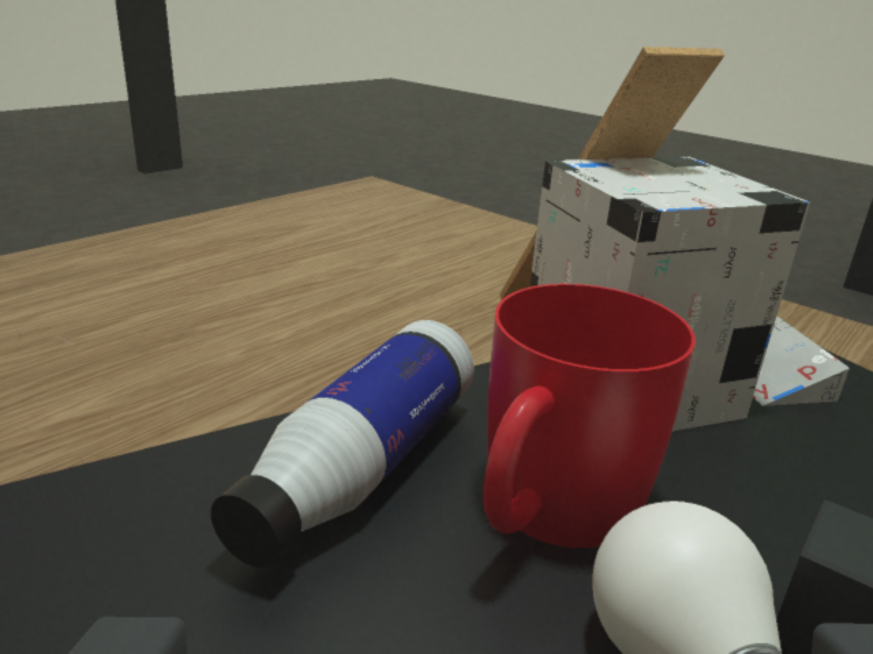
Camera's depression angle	26 deg
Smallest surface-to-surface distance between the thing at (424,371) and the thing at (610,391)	2.7 cm
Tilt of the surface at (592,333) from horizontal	89 deg
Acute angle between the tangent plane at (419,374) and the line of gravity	52 deg
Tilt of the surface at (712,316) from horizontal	90 deg
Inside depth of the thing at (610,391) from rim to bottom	8.1 cm
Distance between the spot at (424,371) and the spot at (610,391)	10.0 cm
